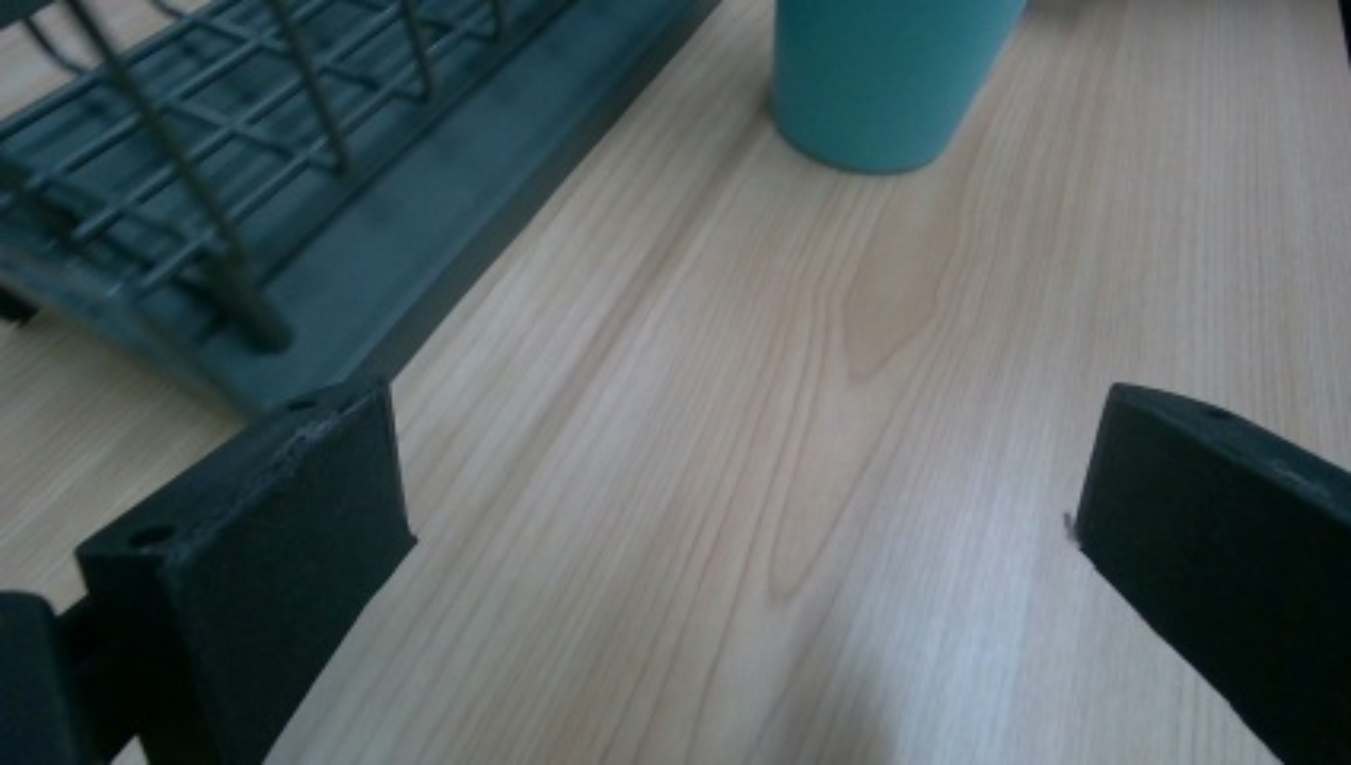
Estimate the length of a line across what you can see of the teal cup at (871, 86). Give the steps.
Real size ≈ 5.8 cm
Edges: (772, 86), (979, 86)
Size in the image = 979 − 772 = 207 px
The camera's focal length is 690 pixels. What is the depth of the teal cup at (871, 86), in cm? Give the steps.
Distance from the camera = focal length × real size ÷ size in the image = 690 × 5.8 ÷ 207 = 19.3 cm
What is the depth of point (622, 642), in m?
0.13
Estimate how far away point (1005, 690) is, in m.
0.13
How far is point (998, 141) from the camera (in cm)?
22.2
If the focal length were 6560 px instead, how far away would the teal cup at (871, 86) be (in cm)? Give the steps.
Distance from the camera = focal length × real size ÷ size in the image = 6560 × 5.8 ÷ 207 = 183.8 cm
